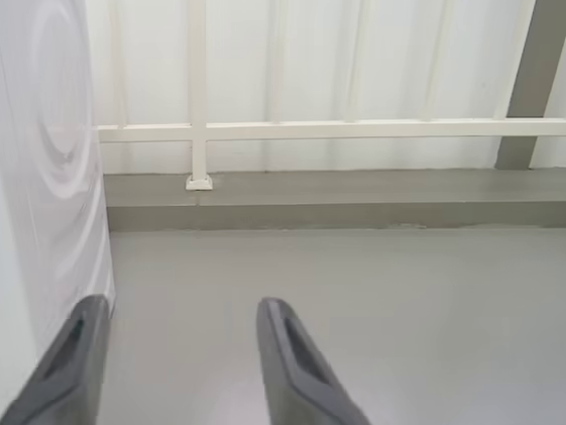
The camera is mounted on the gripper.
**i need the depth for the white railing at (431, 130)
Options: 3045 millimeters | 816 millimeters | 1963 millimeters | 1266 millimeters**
1266 millimeters

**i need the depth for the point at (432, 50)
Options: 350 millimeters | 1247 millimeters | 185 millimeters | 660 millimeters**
1247 millimeters

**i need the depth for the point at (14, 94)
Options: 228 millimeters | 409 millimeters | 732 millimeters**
409 millimeters

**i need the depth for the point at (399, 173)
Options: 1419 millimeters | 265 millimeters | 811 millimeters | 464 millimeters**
1419 millimeters

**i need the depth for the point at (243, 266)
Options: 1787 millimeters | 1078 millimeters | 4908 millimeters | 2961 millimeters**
1078 millimeters

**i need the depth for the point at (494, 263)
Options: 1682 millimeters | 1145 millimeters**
1145 millimeters

